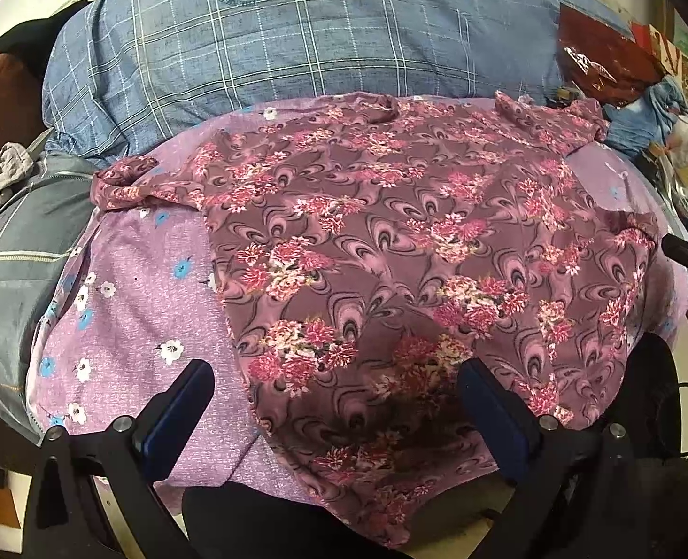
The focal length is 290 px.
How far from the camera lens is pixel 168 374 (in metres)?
0.18

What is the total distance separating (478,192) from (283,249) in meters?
0.19

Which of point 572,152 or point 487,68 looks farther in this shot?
point 487,68

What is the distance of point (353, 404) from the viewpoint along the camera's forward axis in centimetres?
16.8

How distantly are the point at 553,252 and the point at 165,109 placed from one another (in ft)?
1.95

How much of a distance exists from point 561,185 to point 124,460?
1.250ft

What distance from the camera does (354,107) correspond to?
37.8cm

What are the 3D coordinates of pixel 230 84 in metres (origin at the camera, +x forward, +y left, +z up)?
(0.383, 0.192, 0.332)

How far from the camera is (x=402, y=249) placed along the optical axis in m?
0.21

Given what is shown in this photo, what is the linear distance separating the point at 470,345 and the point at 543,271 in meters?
0.10

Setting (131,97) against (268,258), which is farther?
(131,97)

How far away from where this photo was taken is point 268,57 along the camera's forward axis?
37.4 cm

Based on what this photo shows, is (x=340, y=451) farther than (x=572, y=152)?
No

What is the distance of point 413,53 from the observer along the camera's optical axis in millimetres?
393

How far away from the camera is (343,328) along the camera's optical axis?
186 millimetres

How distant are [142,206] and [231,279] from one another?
21.1 cm

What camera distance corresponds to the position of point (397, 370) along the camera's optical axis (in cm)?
17.1

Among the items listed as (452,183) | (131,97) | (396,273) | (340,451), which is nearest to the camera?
(340,451)

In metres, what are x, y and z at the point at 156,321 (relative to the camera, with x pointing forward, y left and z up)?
(0.205, 0.158, -0.036)

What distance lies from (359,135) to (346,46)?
237 millimetres

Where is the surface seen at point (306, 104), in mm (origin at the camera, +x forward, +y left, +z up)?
(410, 60, 288)

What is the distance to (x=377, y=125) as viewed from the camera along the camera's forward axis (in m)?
0.34

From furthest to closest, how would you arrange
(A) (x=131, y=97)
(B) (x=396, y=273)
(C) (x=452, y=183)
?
(A) (x=131, y=97), (C) (x=452, y=183), (B) (x=396, y=273)
